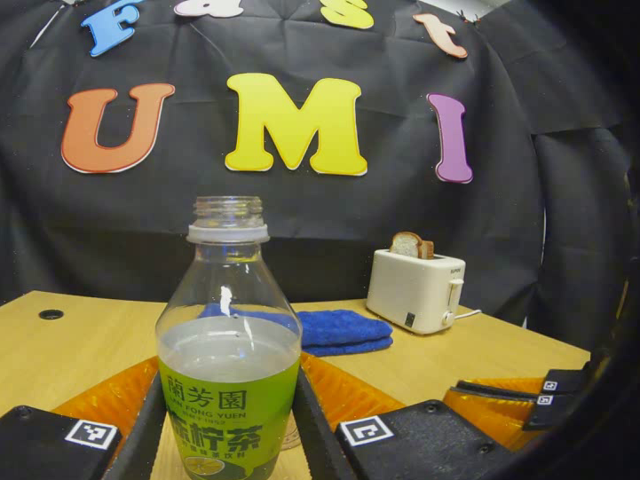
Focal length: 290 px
Can you tell how far the spot at column 79, row 97 is from the camera in m?
~0.408m

Guess how far the spot at column 308, row 325 is from the lens. I need it in m.
~0.422m

What's the distance from my viewpoint to the spot at column 428, row 115 in m?
~0.745m

How much distance lies between the spot at column 437, row 100 and the spot at column 193, row 89, point to point in m?
~0.712m

the depth at the spot at column 361, row 339 in m?
~0.412m

